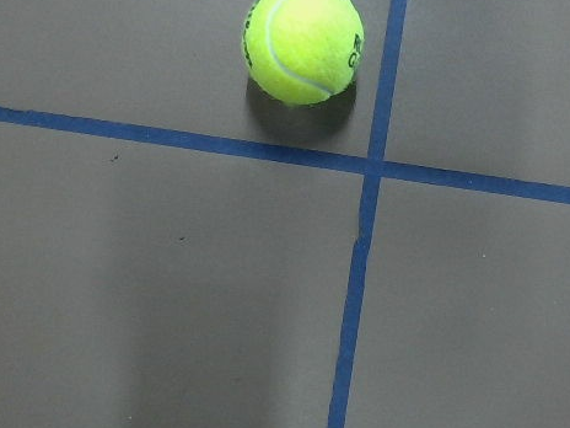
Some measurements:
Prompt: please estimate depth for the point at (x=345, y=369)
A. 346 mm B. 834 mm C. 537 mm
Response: A

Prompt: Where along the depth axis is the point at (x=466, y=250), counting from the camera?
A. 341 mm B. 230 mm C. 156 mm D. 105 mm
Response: A

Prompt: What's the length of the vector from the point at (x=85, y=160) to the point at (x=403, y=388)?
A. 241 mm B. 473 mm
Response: A

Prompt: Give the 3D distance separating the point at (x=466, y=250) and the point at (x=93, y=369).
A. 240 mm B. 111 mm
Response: A

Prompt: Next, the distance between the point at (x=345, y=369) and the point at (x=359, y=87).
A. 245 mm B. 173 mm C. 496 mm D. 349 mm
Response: B

